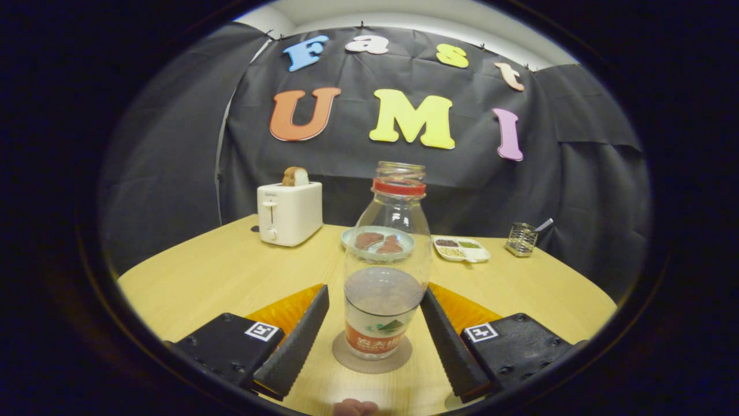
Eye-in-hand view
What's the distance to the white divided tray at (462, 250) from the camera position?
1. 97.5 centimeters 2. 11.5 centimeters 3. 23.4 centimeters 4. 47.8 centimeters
4.
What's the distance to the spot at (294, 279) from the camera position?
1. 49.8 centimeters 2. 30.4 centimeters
2.
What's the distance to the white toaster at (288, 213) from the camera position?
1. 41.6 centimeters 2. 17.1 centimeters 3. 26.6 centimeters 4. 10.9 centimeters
1.
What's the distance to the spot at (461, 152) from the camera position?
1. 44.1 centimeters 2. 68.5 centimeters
2.
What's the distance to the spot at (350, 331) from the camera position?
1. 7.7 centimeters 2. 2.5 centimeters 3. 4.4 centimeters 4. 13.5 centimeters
4.
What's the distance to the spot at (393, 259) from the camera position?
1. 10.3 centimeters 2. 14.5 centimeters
1.
